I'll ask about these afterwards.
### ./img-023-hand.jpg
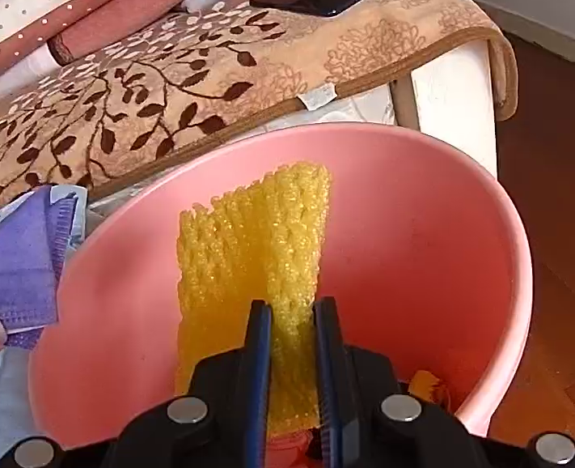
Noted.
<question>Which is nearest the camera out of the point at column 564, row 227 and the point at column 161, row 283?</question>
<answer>point at column 161, row 283</answer>
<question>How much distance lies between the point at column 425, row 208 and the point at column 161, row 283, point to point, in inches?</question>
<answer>6.1</answer>
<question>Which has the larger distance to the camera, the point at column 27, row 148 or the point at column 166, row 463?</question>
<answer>point at column 27, row 148</answer>
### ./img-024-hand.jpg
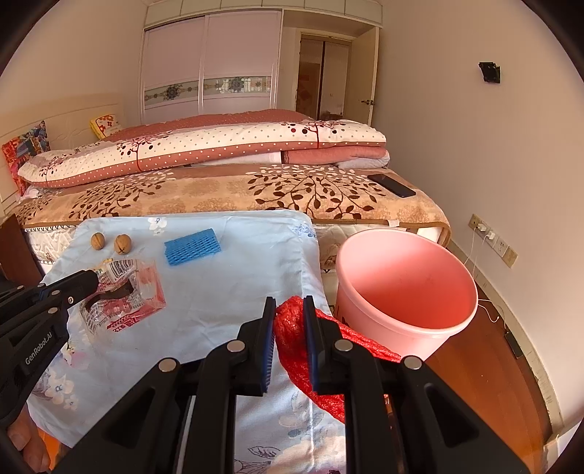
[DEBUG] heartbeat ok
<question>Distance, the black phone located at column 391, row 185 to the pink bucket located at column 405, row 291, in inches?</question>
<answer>13.5</answer>
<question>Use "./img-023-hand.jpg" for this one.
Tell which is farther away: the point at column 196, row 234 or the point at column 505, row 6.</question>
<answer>point at column 505, row 6</answer>
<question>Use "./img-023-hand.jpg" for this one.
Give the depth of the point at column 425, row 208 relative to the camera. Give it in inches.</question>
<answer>9.8</answer>
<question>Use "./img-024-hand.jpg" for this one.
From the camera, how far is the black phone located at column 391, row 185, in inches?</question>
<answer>23.2</answer>
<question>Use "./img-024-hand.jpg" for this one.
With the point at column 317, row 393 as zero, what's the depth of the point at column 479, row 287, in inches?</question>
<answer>34.5</answer>
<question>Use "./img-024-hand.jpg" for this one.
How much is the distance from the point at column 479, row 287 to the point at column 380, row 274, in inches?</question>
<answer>43.5</answer>
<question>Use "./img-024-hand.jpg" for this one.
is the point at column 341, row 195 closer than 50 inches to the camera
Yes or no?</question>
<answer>Yes</answer>
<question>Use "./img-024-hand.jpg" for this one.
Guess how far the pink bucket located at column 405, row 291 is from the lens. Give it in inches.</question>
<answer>15.1</answer>
